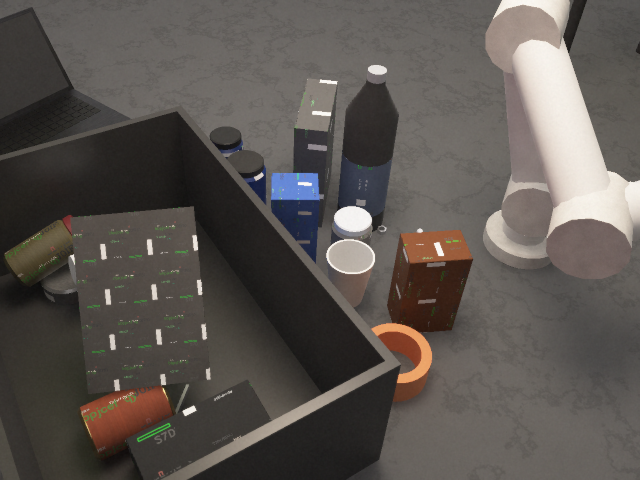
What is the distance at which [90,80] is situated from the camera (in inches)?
59.78

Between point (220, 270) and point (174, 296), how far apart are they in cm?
26.0

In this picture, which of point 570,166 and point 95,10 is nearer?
point 570,166

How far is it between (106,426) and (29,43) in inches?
37.72

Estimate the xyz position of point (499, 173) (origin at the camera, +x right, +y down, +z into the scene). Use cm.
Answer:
(37.5, -13.9, 132.8)

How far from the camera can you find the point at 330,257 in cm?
101.8

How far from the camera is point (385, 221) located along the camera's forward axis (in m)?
1.203

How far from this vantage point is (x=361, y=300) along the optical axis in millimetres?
1054

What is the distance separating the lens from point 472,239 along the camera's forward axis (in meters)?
1.178

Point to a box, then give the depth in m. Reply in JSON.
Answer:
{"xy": [316, 135], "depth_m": 1.042}

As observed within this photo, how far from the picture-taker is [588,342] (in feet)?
3.335

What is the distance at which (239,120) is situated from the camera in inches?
56.11

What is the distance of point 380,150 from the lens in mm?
1048

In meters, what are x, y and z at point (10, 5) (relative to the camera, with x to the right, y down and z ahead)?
(-0.870, -0.659, 1.786)

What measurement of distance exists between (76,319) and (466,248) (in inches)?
24.06

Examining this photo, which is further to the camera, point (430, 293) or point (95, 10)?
point (95, 10)

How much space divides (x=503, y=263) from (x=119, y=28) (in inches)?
47.72

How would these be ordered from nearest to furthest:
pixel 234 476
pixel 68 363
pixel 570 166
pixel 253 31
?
pixel 234 476 < pixel 570 166 < pixel 68 363 < pixel 253 31
